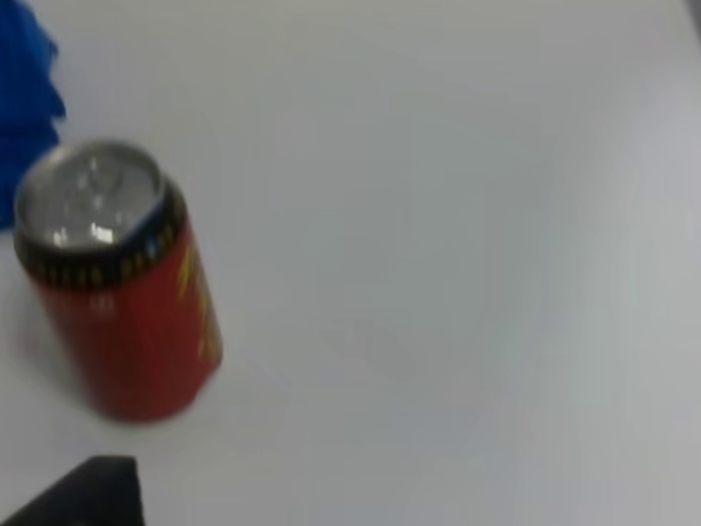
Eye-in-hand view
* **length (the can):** 119 mm
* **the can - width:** 59 mm
